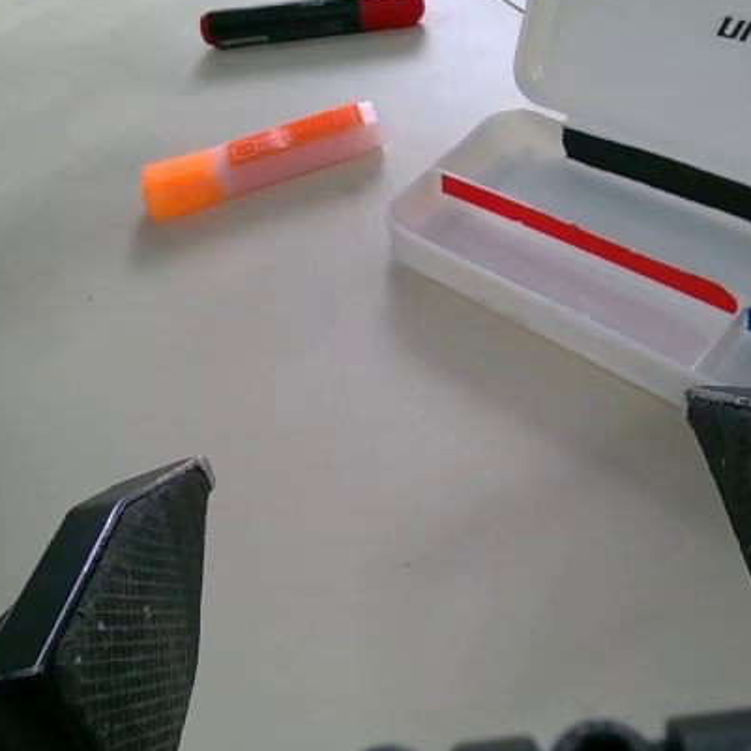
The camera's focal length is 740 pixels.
Does the orange marker at (266, 154) have a width above 52 mm?
no

the move from the red marker at (311, 15) to the orange marker at (266, 154) in camera left/right, up/down, forward/back? Use mm.
13 mm left, 99 mm down and 67 mm back

